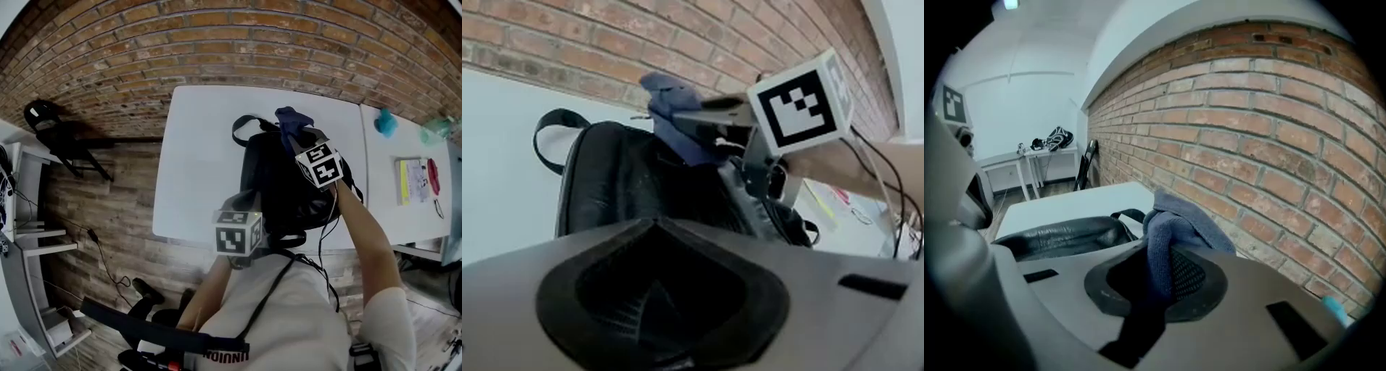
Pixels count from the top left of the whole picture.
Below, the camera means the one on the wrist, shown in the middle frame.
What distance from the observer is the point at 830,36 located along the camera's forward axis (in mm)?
585

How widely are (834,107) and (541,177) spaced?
0.34 metres

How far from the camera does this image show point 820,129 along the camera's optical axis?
0.497 ft

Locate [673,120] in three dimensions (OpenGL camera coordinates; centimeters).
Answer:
(-2.4, 8.1, -25.3)

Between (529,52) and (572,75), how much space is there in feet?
0.37

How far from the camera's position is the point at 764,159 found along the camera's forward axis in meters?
0.19

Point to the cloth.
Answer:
[676, 141]

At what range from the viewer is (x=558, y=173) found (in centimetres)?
26.5

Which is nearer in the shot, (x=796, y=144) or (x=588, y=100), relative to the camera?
(x=796, y=144)

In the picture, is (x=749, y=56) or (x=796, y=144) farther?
(x=749, y=56)

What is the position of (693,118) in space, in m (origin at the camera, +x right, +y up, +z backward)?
(0.002, 0.076, -0.229)

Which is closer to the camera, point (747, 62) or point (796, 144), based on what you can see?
point (796, 144)

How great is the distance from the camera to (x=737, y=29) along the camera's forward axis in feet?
1.45

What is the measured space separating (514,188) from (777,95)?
12.54 inches

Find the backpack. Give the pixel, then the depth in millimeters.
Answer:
(623, 179), 189 millimeters

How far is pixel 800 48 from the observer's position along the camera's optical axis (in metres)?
0.57

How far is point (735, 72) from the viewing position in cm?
54.6

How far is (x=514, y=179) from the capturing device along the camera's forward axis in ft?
0.72

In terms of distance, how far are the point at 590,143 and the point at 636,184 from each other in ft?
0.21
